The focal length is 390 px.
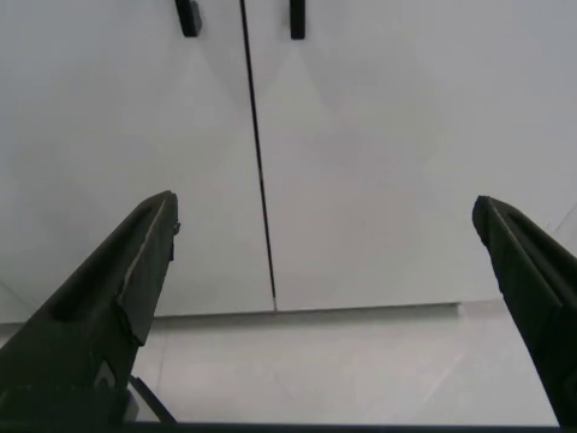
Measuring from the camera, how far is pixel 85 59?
0.328 metres

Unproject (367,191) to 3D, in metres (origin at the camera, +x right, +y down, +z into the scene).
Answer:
(0.089, -0.028, 0.445)

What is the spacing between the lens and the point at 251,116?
36.9 cm

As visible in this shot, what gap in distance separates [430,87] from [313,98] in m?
0.106

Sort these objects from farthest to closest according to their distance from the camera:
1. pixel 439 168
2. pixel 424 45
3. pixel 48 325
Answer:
pixel 439 168 > pixel 424 45 > pixel 48 325

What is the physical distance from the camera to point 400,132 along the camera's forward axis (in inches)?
15.16

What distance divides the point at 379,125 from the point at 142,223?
0.312 m

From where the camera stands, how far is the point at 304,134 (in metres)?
0.385

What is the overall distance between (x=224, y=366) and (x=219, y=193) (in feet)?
1.263

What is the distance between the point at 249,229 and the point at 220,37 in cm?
23.8

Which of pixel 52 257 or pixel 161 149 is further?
pixel 52 257

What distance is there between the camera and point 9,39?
313 mm

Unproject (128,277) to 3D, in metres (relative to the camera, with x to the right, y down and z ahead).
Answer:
(-0.036, 0.014, 0.090)

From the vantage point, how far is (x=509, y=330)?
0.694 metres

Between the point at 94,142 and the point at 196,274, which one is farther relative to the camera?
the point at 196,274

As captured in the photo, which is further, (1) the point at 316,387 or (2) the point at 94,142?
(1) the point at 316,387

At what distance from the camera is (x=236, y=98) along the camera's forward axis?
13.99 inches

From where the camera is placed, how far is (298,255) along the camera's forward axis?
21.06 inches

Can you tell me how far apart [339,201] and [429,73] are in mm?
171

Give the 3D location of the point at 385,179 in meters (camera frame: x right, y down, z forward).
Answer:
(0.106, -0.040, 0.432)

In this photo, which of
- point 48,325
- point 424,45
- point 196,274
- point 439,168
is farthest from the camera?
point 196,274

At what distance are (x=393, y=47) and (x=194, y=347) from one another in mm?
605

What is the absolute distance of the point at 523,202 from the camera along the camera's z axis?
1.507 feet
